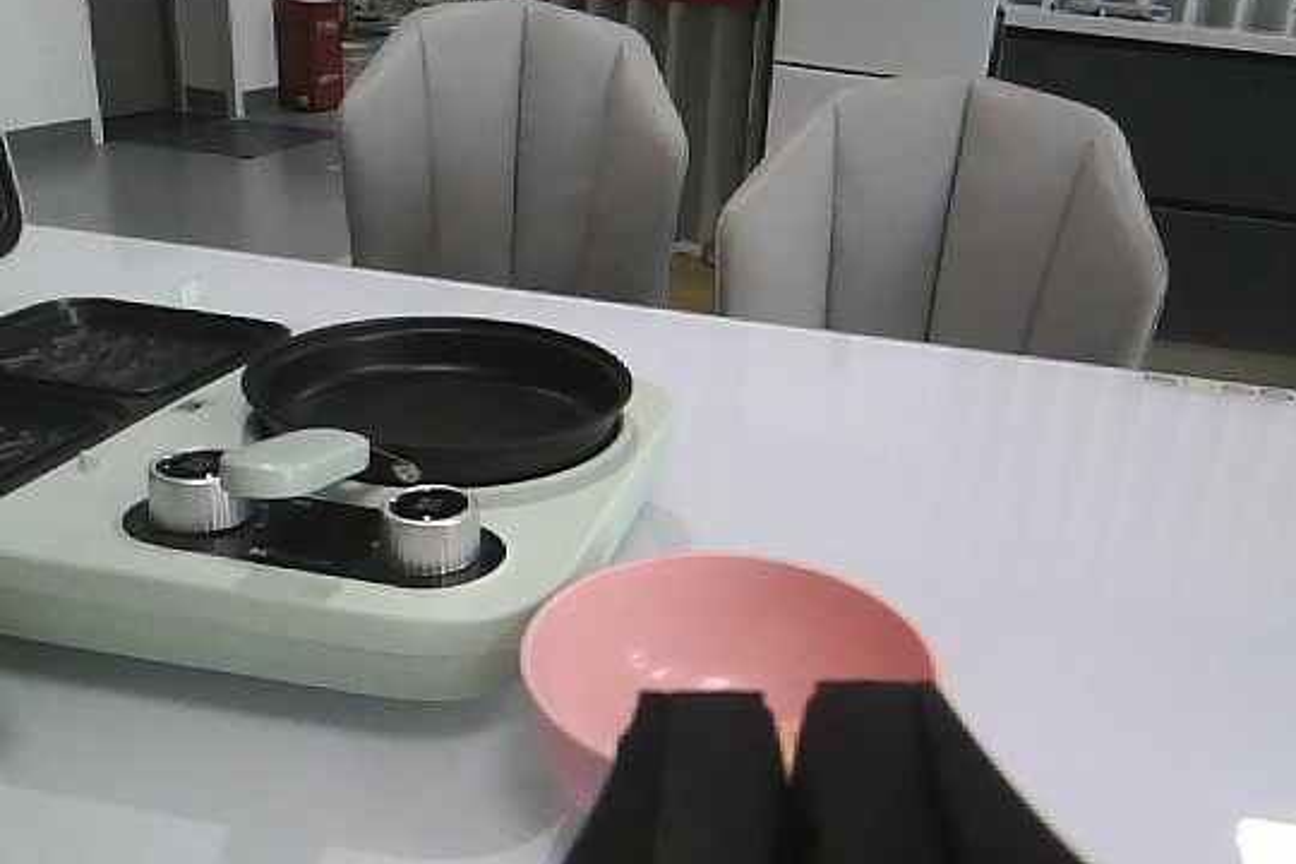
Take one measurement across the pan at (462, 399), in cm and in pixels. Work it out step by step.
Actual span ≈ 15.4 cm
Opposite edges: (248, 402), (625, 402)
Apparent span = 625 − 248 = 377 px
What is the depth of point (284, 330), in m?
0.618
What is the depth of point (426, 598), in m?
0.387
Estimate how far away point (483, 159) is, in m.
1.749
